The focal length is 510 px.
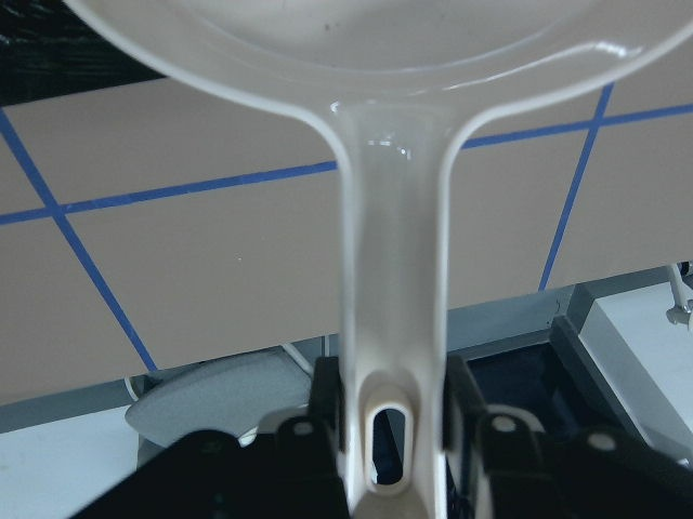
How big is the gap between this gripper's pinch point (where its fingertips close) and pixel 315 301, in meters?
0.40

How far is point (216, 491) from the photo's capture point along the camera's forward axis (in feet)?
0.32

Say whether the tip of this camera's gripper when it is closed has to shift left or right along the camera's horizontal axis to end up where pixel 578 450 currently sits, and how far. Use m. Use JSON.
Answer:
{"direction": "right", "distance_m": 0.034}

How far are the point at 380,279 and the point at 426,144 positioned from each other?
0.04 meters

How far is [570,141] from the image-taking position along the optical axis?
0.48m

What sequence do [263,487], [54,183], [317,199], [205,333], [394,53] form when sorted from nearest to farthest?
[263,487] → [394,53] → [54,183] → [317,199] → [205,333]

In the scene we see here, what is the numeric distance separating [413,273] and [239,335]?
1.476ft

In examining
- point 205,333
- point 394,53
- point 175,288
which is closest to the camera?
point 394,53

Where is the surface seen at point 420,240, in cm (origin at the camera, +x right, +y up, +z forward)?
(1.9, 0.5, 14.6)

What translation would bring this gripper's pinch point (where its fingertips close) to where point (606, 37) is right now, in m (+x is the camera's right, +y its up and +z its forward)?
(0.072, 0.112, 0.008)

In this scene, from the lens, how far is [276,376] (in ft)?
3.67

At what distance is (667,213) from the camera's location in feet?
1.92

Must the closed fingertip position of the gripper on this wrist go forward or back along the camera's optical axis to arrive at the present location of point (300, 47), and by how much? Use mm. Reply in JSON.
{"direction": "forward", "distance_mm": 29}

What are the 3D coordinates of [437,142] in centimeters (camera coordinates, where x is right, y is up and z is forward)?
(2.4, 3.3, 14.5)

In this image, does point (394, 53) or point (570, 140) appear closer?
point (394, 53)

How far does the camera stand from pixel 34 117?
13.73 inches

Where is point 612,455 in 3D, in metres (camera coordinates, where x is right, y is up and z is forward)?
(0.050, -0.039, 0.098)

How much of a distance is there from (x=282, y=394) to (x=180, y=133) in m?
0.89

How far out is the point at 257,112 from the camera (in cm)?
38.0

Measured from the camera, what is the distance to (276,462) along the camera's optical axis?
9.6 cm

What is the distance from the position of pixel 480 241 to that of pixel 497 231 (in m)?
0.02

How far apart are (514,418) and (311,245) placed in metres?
0.39

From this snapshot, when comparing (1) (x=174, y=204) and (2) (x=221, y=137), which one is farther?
(1) (x=174, y=204)

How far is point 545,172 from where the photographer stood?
0.50 metres

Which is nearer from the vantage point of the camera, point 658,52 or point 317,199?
point 658,52

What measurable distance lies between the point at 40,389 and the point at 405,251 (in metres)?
0.56

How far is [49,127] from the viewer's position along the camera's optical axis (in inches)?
14.01
